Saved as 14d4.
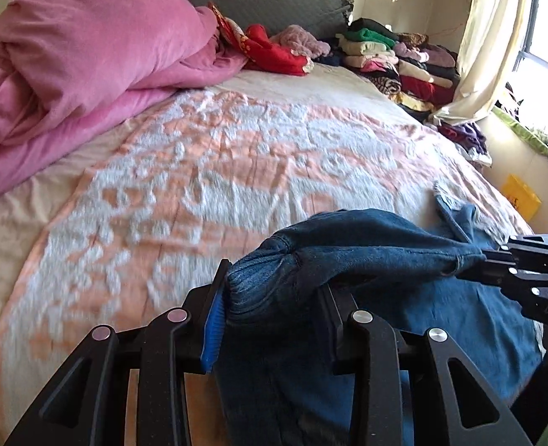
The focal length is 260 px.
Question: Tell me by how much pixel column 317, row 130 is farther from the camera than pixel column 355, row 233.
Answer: 0.387 m.

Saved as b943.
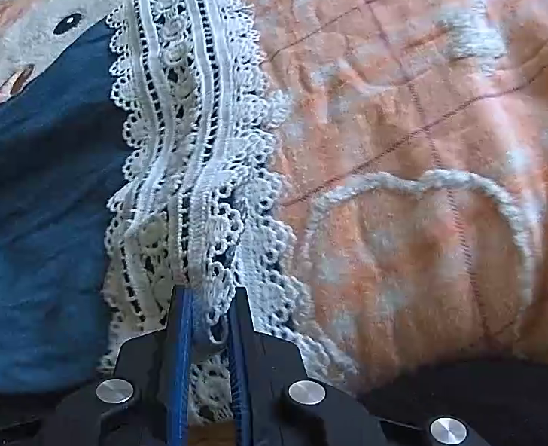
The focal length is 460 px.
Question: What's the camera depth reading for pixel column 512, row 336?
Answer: 0.135 m.

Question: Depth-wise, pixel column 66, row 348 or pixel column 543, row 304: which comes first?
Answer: Pixel column 543, row 304.

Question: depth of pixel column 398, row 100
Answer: 0.168 m.

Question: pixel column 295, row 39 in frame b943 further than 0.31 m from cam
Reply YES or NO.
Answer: NO.

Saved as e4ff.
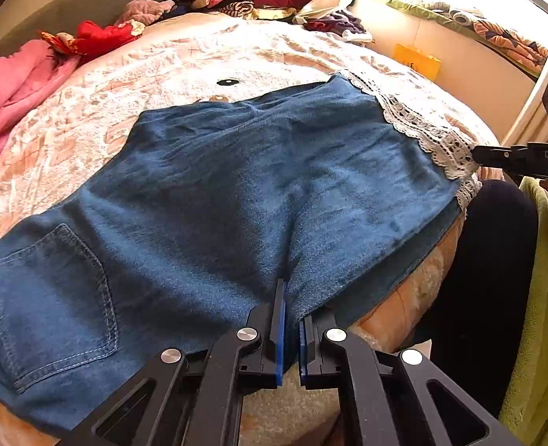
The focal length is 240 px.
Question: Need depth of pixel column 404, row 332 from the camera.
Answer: 0.167 m.

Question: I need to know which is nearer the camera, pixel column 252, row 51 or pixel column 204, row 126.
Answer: Pixel column 204, row 126.

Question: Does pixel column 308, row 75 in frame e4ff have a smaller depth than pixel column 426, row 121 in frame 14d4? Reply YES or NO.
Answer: YES.

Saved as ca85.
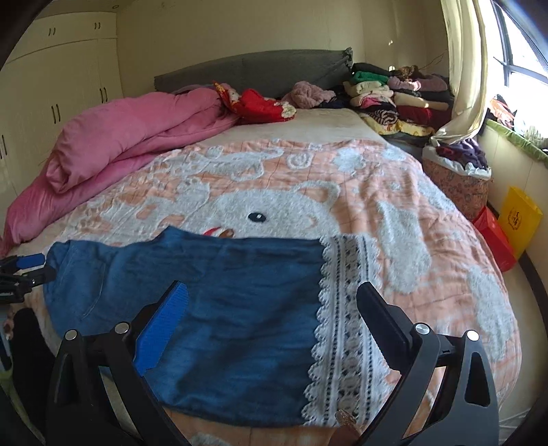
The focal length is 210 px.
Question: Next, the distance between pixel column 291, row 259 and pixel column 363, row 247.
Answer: 0.083 m.

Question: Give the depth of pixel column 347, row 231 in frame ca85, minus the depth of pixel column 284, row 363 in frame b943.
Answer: 0.194 m.

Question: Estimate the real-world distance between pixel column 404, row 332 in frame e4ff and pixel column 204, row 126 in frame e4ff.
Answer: 0.244 m.

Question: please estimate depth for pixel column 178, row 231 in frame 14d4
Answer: 0.252 m.

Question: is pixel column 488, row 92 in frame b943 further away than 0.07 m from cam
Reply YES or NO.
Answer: YES.

